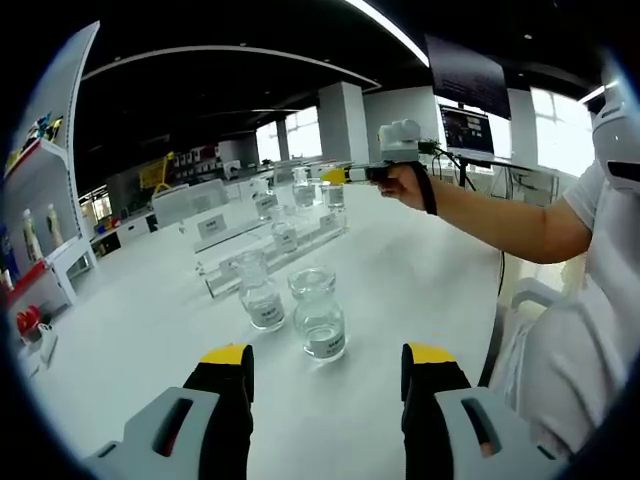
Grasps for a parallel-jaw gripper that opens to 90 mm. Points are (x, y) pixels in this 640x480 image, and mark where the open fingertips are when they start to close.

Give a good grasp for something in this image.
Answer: [[282, 312], [350, 300]]

